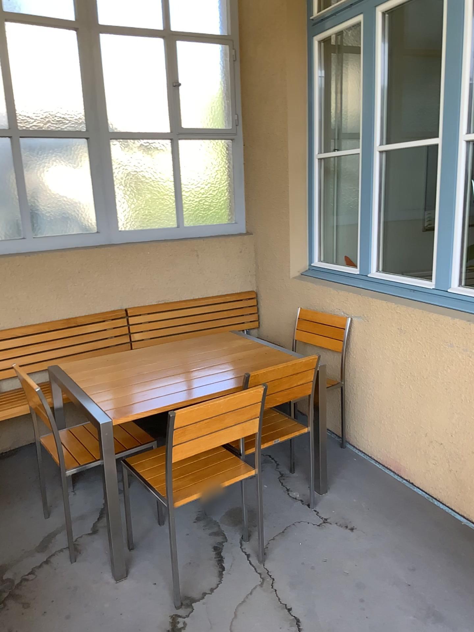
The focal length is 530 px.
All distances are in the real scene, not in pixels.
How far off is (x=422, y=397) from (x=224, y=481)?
1206 mm

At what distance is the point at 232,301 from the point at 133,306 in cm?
79

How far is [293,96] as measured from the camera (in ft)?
11.6

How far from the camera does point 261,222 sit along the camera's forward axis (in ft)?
13.3

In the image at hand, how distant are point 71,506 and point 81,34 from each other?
117 inches

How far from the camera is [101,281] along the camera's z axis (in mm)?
3742

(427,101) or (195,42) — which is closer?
(195,42)

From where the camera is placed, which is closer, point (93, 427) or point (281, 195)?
point (93, 427)

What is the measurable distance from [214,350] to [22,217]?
5.36ft

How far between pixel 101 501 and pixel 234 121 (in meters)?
2.93

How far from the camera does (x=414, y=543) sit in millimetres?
2418

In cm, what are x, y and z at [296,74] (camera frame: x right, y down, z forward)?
(40, -156, 349)

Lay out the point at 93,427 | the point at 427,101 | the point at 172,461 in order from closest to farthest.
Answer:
the point at 172,461 < the point at 93,427 < the point at 427,101

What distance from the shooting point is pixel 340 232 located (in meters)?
4.04

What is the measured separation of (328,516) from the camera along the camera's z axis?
265cm

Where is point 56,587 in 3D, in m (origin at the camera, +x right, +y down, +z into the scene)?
(-0.76, 1.18, 2.23)

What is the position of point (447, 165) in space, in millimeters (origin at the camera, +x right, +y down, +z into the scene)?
(1048, -714, 2617)

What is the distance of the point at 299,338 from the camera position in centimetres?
349

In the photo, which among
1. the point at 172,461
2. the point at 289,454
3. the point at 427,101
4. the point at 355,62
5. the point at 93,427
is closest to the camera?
the point at 172,461

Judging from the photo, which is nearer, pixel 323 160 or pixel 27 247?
pixel 27 247

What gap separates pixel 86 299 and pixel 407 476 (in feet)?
7.76

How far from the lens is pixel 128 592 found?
2188 mm

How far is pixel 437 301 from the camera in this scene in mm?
2660
